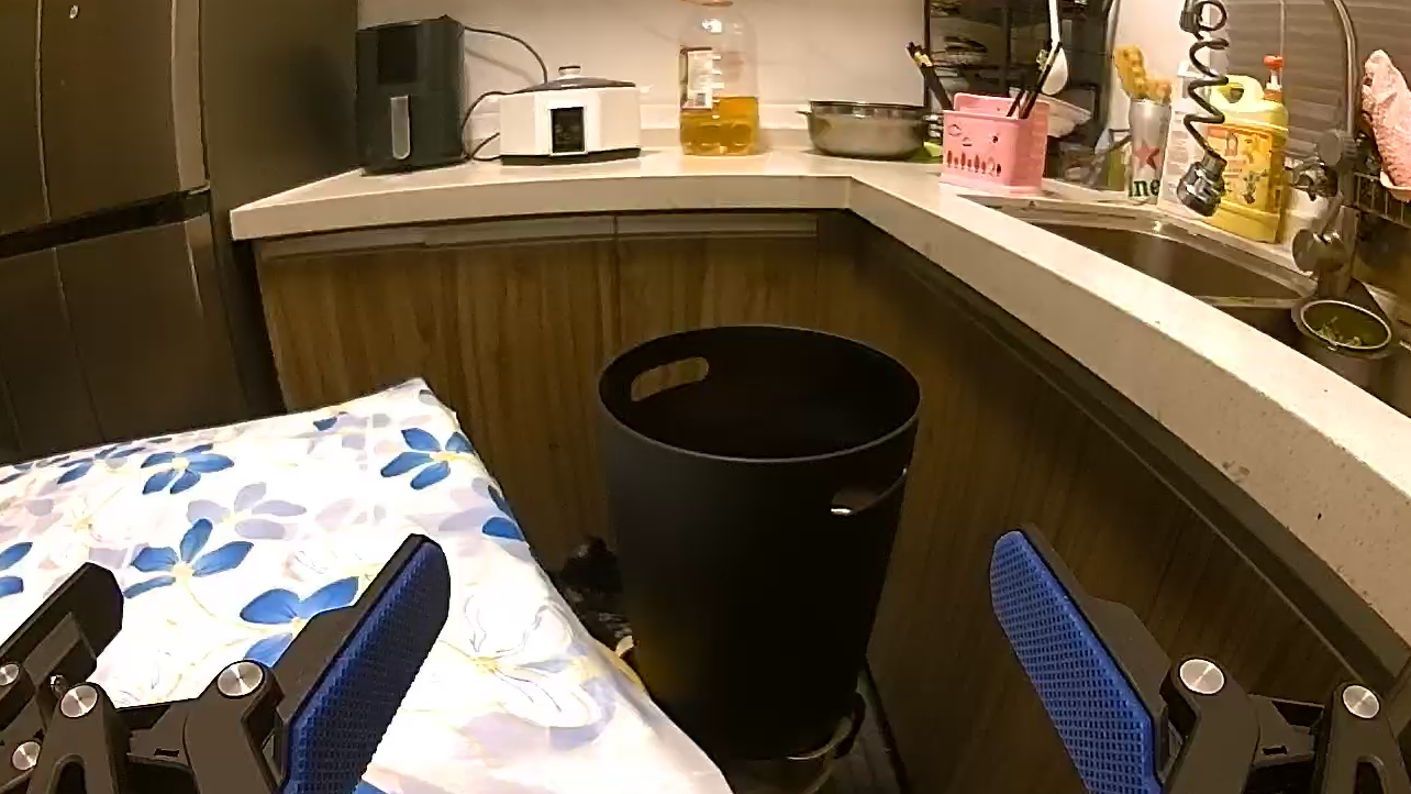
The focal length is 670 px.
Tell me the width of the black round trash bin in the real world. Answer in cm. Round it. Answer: 19 cm, roughly.
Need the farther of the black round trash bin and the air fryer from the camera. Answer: The air fryer lies farther out.
